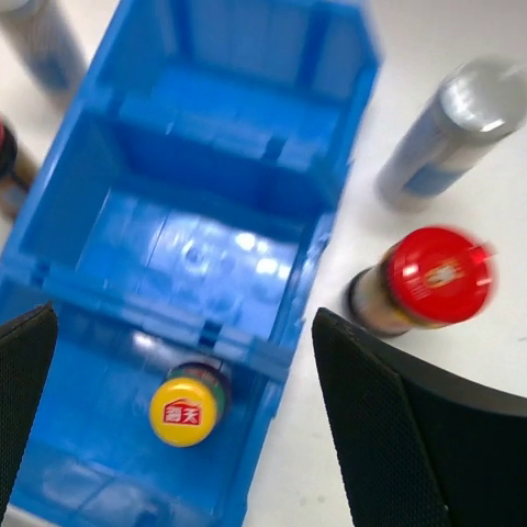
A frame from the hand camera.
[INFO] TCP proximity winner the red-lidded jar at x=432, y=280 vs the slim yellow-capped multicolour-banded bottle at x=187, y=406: The slim yellow-capped multicolour-banded bottle
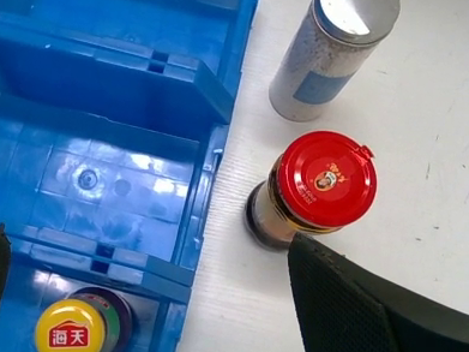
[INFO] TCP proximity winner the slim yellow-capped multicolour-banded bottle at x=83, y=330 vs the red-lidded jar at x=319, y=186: The slim yellow-capped multicolour-banded bottle
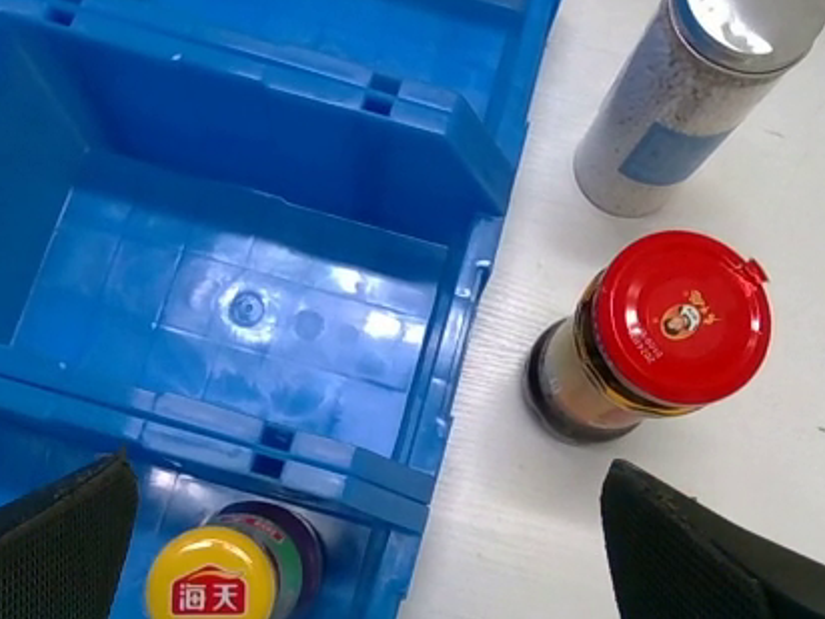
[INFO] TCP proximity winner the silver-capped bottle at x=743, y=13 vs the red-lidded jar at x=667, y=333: The red-lidded jar
